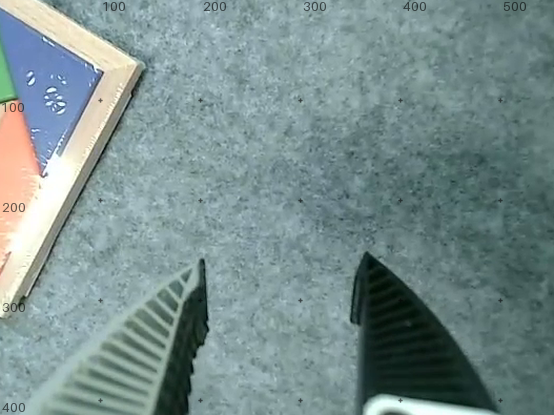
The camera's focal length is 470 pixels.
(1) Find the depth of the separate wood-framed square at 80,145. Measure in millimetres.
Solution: 179 mm
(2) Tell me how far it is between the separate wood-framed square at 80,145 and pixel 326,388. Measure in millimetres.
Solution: 140 mm
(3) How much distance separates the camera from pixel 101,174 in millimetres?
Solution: 187 mm
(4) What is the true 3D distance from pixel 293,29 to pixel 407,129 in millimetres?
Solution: 56 mm
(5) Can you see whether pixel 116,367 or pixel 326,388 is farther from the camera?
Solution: pixel 326,388
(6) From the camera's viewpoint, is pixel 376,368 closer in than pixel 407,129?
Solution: yep
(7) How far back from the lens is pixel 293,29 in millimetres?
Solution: 177 mm
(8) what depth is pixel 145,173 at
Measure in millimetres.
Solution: 186 mm
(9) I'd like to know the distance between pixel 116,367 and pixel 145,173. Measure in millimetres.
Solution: 109 mm
